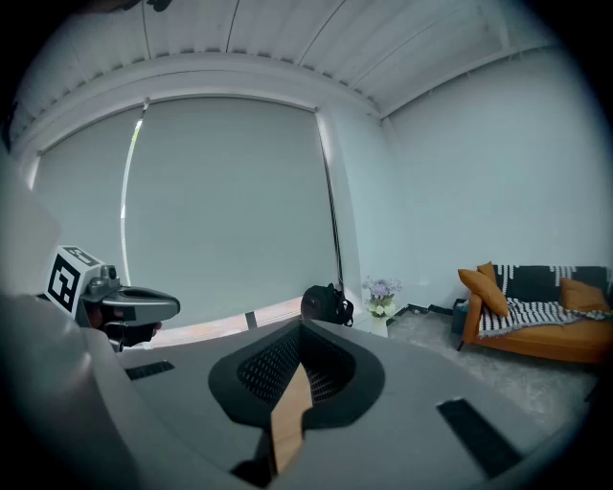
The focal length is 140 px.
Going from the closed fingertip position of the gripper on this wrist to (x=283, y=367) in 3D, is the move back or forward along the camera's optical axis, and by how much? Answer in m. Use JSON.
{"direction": "back", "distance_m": 0.024}

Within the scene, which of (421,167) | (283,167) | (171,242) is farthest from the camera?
(421,167)

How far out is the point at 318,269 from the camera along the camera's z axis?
4.399ft

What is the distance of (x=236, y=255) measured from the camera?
100.0 centimetres

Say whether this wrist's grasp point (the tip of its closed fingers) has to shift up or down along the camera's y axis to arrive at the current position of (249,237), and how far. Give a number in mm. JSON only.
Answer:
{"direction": "up", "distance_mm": 140}

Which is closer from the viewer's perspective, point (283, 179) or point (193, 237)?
point (193, 237)

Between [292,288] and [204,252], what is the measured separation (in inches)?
29.45

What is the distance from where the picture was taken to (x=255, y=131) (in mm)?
1025

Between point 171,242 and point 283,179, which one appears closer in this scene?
point 171,242

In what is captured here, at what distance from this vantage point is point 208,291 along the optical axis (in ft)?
2.966

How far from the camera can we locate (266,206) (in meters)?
1.103

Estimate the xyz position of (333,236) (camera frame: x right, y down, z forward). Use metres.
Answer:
(0.317, -0.125, 1.429)

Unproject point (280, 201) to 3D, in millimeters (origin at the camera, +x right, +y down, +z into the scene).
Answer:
(-183, -397, 1155)

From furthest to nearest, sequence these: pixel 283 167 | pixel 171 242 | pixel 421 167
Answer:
pixel 421 167, pixel 283 167, pixel 171 242

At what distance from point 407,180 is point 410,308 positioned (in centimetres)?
172.7

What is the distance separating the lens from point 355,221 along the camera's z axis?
3.973 feet

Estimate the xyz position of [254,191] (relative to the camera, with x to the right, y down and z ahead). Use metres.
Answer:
(-0.374, -0.449, 1.053)

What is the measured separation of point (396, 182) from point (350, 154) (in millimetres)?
838

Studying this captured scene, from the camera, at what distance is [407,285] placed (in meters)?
1.684

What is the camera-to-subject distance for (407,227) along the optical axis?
65.12 inches

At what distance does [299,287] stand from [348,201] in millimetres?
886

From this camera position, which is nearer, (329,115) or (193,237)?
(193,237)

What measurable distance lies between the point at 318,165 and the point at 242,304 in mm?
1453

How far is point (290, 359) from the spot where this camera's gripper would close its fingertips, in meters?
0.032

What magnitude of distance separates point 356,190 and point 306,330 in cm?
137.3

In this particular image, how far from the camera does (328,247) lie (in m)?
1.394

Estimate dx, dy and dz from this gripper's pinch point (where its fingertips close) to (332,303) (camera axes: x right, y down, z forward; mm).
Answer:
(234, 353, 919)
